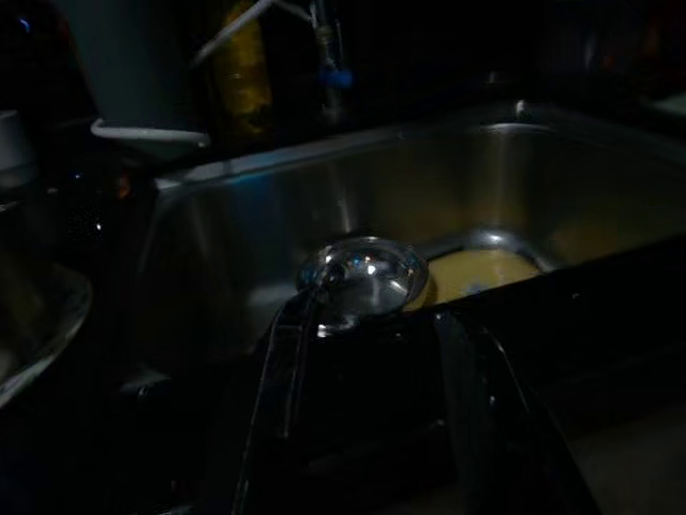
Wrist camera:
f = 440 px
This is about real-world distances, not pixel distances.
As the crow flies, the point at (240, 294) to the point at (259, 106) is 0.251 m.
Between the point at (599, 68) and the point at (238, 457), the one that lies farther from the camera is the point at (599, 68).
The point at (240, 294) lies at roughly 0.580 m from the camera.
The range from the camera to the point at (321, 55) is 0.557 m.
The distance separating the point at (237, 290) and the point at (321, 55) is roughly 0.321 m.
